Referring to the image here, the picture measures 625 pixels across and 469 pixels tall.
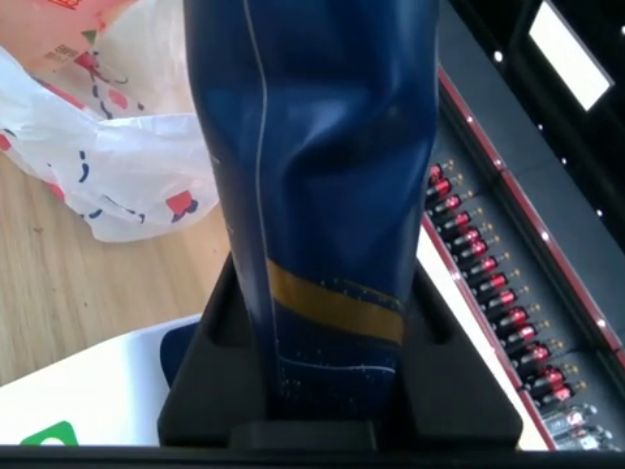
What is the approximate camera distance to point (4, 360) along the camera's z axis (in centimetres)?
14.5

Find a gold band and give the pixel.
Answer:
(335, 308)

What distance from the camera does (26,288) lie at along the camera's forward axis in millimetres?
169

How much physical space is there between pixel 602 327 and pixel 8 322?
181.1 cm

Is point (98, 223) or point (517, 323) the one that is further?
point (517, 323)

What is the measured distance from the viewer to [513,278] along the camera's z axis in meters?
1.68

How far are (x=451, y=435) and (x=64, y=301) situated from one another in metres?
0.18

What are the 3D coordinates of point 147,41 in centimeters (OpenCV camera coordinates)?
(-13.0, -15.3, 33.0)

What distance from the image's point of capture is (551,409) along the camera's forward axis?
4.997ft

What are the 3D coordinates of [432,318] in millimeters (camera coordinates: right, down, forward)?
(24, 17, 87)

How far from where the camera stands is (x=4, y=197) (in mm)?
179

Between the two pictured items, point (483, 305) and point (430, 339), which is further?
point (483, 305)

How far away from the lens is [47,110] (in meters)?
0.11

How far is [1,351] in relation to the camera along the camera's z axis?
146mm

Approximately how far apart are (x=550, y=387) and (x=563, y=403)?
0.06 meters

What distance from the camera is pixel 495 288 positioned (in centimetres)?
166.2

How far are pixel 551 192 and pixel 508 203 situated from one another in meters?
0.19

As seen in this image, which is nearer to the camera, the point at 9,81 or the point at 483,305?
the point at 9,81
